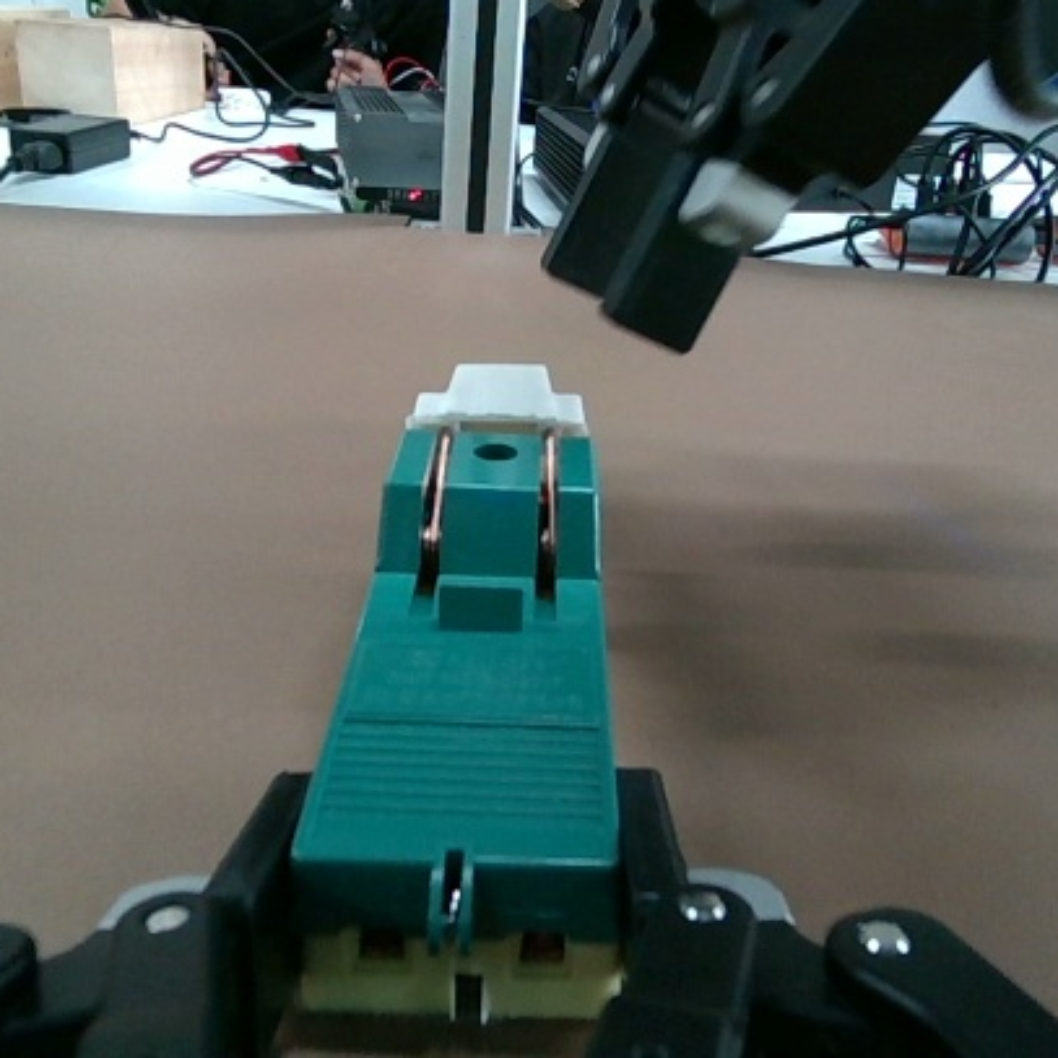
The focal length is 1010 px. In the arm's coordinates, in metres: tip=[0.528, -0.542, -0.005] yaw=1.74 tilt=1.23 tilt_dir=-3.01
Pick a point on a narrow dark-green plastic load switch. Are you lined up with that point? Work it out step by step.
Narrow dark-green plastic load switch: at (471, 708)
Going straight down, the gripper lands at: (467, 826)
Gap right in the picture ≈ -0.001 m
Gap up in the picture ≈ -0.004 m
Picture right, in the arm's axes = (cos(yaw), sin(yaw)) = (cos(1.74), sin(1.74)) = (-0.168, 0.986)
Picture up, in the arm's axes = (-sin(yaw), cos(yaw)) = (-0.986, -0.168)
Move = gap right * picture right + gap up * picture up = -0.001 * (-0.168, 0.986) + (-0.004) * (-0.986, -0.168) = (0.004, 0.000) m
Goal = tip + move = (0.528, -0.542) + (0.004, 0.000) = (0.532, -0.542) m
Length of the move = sqrt(0.004^2 + 0.000^2) = 0.004 m
Lined up (within 0.02 m)? 0.004 < 0.02, so yes
